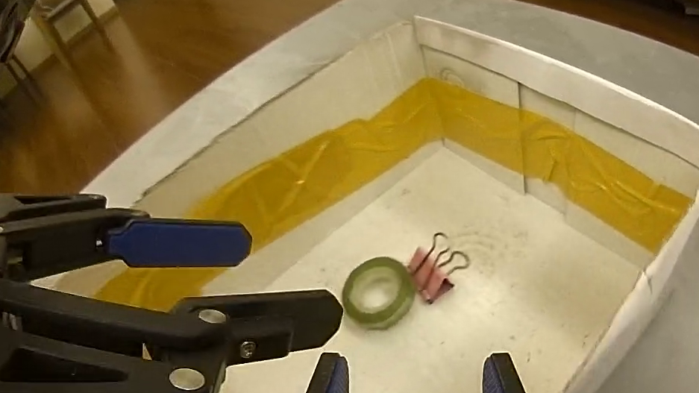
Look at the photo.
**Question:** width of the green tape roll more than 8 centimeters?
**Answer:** no

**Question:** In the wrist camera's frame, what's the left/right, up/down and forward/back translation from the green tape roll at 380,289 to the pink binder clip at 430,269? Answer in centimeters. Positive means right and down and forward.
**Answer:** [3.2, -1.3, -0.4]

